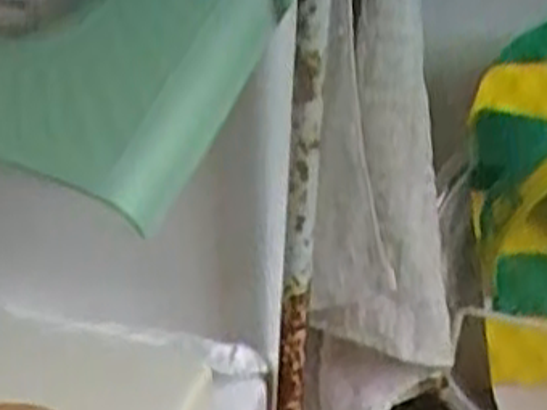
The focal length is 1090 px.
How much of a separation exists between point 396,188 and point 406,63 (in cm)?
7.2

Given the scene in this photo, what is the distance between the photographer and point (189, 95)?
0.486 meters

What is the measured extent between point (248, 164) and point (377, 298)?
11.2cm

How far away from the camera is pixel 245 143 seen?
55.5cm

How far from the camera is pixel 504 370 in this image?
70.7cm

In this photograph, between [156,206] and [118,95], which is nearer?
[118,95]

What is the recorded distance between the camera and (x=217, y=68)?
509mm

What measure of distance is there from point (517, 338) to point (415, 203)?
0.146 metres

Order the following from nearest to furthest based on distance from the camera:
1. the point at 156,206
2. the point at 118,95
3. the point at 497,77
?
the point at 118,95 < the point at 156,206 < the point at 497,77

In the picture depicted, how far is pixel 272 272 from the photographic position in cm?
69.4

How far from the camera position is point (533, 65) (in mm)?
701

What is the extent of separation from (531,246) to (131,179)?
28.5cm

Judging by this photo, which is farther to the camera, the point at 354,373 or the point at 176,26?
the point at 354,373

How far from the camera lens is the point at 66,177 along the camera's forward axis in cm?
45.5

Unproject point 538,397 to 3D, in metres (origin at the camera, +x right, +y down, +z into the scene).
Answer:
(0.173, 0.126, 0.705)

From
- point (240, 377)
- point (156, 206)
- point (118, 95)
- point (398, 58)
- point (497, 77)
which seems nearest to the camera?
point (118, 95)

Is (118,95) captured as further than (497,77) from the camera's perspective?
No

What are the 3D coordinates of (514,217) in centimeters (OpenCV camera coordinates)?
(14.2, 0.8, 64.2)

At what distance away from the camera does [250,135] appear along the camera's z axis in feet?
1.840

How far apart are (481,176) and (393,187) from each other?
0.129m

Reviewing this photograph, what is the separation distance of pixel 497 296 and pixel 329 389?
0.122 m

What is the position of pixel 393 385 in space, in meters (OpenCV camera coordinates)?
(0.075, 0.113, 0.675)

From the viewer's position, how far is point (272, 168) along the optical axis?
2.026 ft
